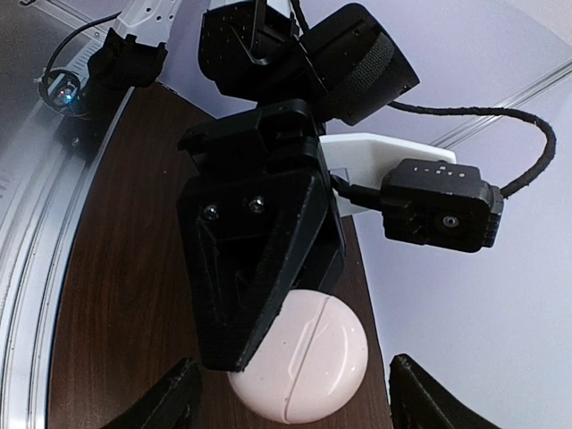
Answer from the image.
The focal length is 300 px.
Distance from the claw tips to the white earbud is estimated at 1 cm.
